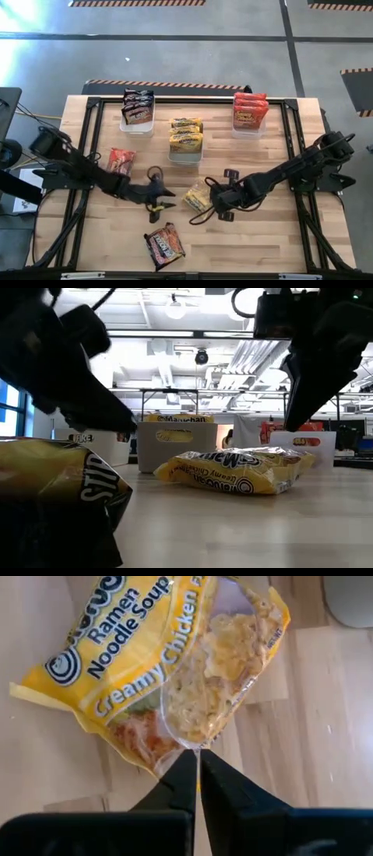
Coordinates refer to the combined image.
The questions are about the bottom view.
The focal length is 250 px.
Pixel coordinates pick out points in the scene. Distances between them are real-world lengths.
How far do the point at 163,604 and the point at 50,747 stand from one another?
111mm

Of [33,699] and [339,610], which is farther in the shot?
[339,610]

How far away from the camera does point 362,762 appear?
195 mm

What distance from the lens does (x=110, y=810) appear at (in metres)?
0.159

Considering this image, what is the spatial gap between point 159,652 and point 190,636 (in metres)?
0.020

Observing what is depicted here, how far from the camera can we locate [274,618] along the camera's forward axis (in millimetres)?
146

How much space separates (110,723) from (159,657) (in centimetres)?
4.4

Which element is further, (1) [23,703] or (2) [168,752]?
(1) [23,703]

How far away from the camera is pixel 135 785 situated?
0.163 meters

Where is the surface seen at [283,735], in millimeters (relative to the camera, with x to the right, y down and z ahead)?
(70, 14, 185)

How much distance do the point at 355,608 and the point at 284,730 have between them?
0.099m

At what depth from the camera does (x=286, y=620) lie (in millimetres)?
152

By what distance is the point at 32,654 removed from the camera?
0.156 m

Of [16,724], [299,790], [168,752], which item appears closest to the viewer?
[168,752]

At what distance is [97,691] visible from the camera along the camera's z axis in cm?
13.1

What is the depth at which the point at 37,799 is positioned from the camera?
15.2cm

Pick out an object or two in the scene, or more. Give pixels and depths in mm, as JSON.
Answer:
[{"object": "yellow Creamy Chicken packet", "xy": [156, 662], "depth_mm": 134}]

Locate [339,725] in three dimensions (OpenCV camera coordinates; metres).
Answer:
(0.115, 0.007, 0.194)
